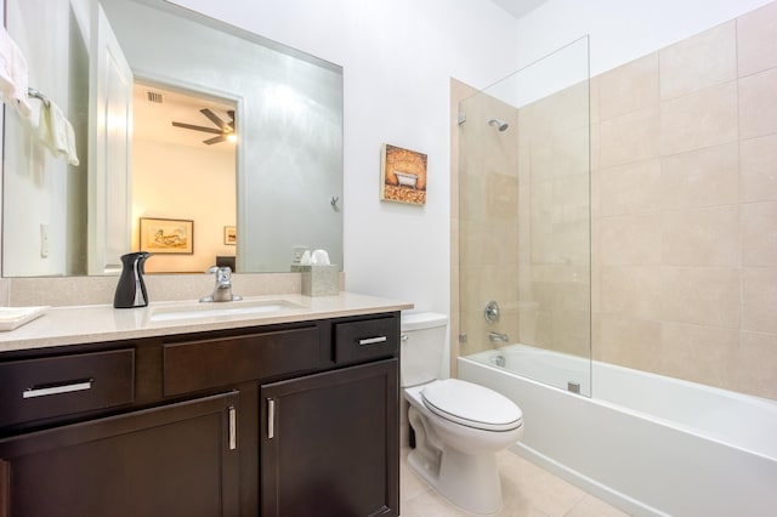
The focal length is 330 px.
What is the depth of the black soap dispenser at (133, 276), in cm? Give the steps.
Endpoints: (131, 252), (130, 308)
True span ≈ 18.5 cm
Apparent span = sqrt((131 - 130)^2 + (308 - 252)^2) = 56 px
Distance from the camera = focal length * true span / apparent span = 330 * 18.5 / 56 = 109.0 cm
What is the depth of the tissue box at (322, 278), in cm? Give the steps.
Endpoints: (300, 280), (340, 280)
True span ≈ 17.6 cm
Apparent span = 340 - 300 = 40 px
Distance from the camera = focal length * true span / apparent span = 330 * 17.6 / 40 = 145.2 cm
